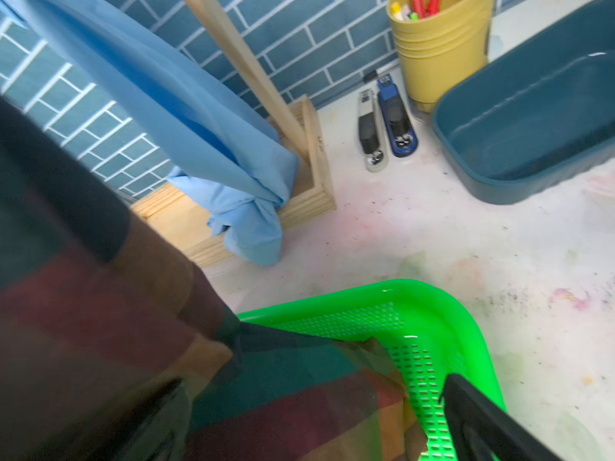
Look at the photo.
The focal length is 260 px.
Of the two, the green basket at (418,315) and the spot at pixel (103,32), the farther is the green basket at (418,315).
In camera coordinates, the spot at pixel (326,334) has a depth of 0.32m.
The distance between the lens and the spot at pixel (614,145) is 0.24m.
